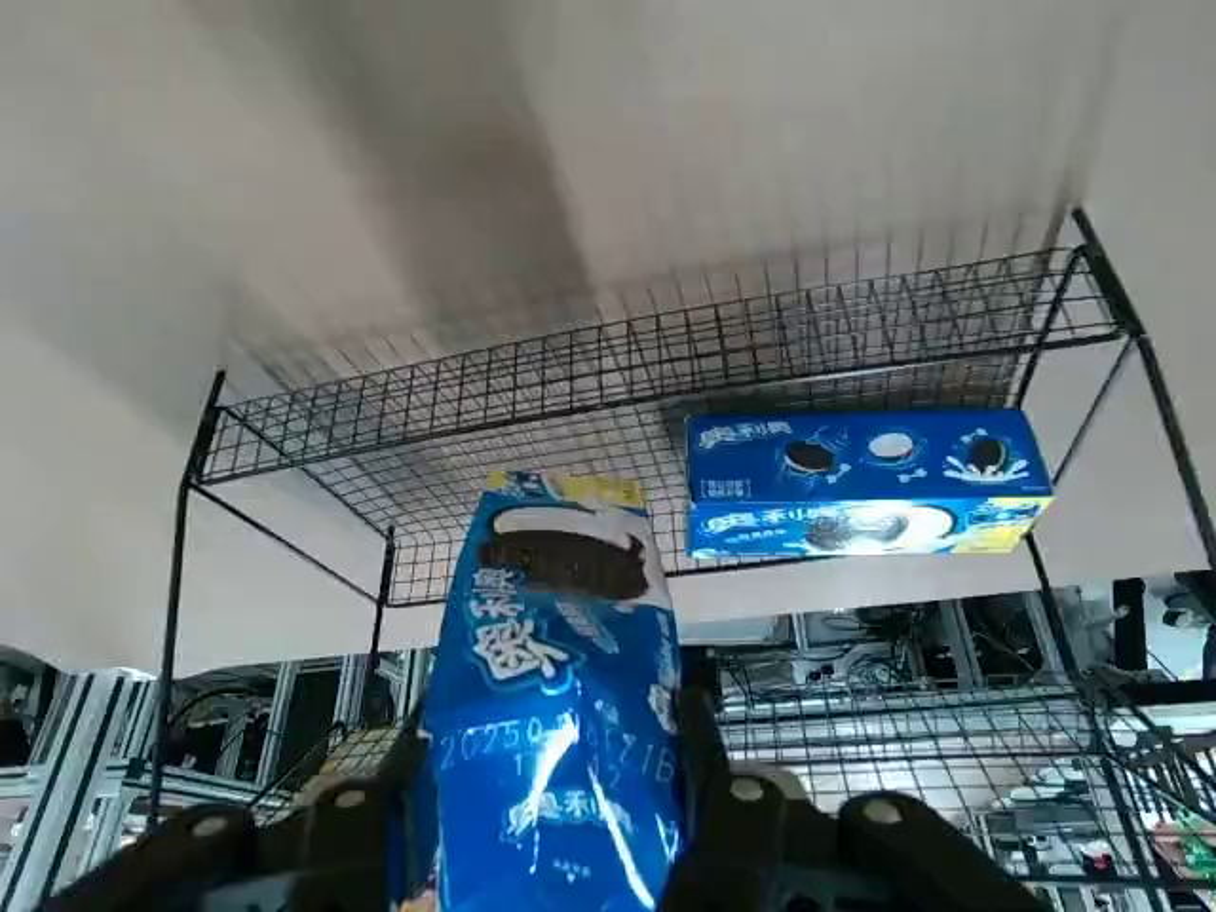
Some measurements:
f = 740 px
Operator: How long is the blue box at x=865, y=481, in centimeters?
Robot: approx. 17.1 centimeters
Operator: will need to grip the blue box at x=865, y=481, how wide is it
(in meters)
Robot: approx. 0.076 meters
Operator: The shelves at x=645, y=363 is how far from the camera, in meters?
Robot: approx. 0.356 meters
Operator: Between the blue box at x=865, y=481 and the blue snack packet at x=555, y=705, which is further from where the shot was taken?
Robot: the blue box
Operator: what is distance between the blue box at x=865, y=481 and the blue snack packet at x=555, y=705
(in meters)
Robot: approx. 0.263 meters
